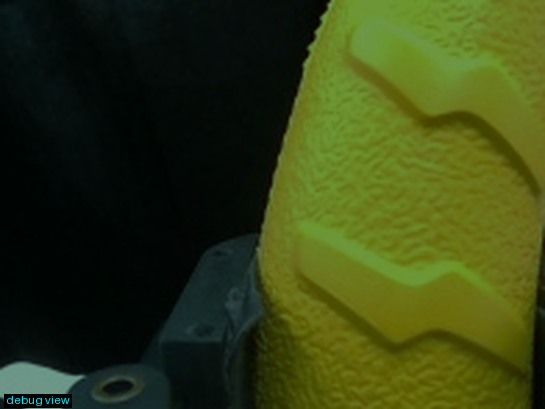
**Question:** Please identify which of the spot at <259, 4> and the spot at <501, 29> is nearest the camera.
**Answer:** The spot at <501, 29>.

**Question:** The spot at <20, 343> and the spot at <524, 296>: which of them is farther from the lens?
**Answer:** The spot at <20, 343>.

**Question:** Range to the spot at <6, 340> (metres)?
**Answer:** About 1.52 m.

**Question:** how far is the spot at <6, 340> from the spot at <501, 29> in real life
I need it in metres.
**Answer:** About 1.64 m.

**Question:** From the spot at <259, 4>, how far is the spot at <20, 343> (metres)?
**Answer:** About 0.99 m.

